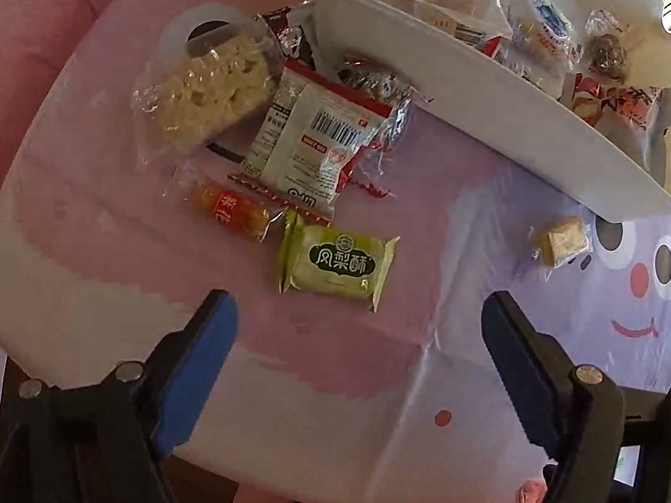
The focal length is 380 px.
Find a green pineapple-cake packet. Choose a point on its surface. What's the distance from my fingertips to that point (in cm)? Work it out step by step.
Where the fingertips would meet: pixel (354, 296), depth ≈ 13.1 cm
Green pineapple-cake packet: pixel (337, 262), depth ≈ 21.7 cm
Ahead = object depth − fingertip depth = 21.7 − 13.1 = 8.6 cm
Right of the fingertips ≈ -1.0 cm
Down from the fingertips ≈ 0.3 cm
Distance = √(ahead² + right² + down²) = √(8.6² + (-1.0)² + 0.3²) = 8.7 cm
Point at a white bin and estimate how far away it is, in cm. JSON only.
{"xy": [480, 105], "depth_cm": 22.2}
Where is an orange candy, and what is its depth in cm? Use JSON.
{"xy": [228, 207], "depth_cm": 21.2}
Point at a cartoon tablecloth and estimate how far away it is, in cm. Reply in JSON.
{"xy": [450, 334], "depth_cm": 23.6}
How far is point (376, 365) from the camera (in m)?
0.223
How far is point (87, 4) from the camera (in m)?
0.398
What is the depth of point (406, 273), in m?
0.239
